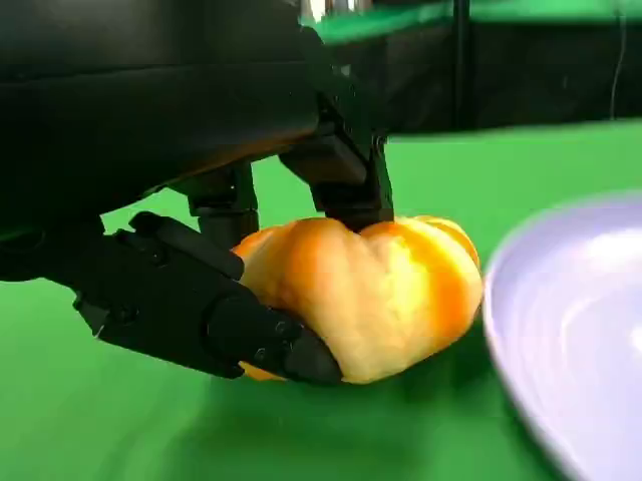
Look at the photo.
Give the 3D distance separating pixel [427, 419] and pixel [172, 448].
about 9.3cm
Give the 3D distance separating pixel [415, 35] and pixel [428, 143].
about 46.7cm
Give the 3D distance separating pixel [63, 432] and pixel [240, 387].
about 7.3cm
